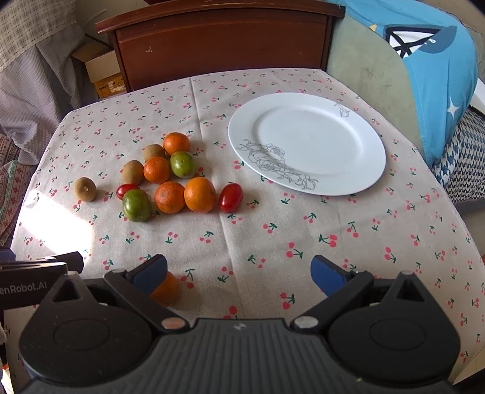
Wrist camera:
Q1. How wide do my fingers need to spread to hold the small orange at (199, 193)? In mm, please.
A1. 29 mm.

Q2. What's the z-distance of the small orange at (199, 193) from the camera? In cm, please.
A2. 19.4 cm.

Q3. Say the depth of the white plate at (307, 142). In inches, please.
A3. 10.4 in.

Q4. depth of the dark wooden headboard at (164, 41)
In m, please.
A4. 0.335 m.

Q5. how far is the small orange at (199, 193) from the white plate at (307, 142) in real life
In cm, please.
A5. 15.2 cm.

